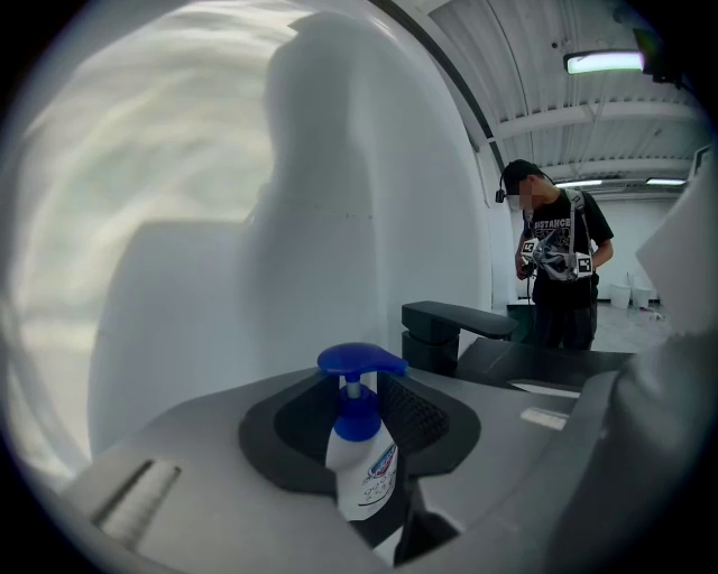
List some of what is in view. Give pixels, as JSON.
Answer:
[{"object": "faucet", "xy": [456, 331]}, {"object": "pump bottle", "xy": [362, 464]}]

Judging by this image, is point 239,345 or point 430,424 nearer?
point 430,424

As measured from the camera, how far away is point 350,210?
0.15 m

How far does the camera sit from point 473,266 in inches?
16.44

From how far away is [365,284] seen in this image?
167mm

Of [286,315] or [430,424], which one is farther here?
[286,315]

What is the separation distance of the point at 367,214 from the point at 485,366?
39.3cm

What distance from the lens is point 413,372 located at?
0.09 metres

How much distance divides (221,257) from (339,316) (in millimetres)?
103

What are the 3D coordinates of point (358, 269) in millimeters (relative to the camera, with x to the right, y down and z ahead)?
(-2, -15, 162)

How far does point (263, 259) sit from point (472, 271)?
480mm

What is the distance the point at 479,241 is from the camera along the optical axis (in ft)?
1.57

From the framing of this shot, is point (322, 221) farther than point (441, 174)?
No

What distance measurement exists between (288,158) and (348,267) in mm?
108

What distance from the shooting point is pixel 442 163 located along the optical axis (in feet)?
1.02

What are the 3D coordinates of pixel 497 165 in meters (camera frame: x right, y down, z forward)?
(2.253, -1.976, 1.967)

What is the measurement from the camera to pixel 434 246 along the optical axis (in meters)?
0.26

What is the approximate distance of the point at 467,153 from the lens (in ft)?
1.68
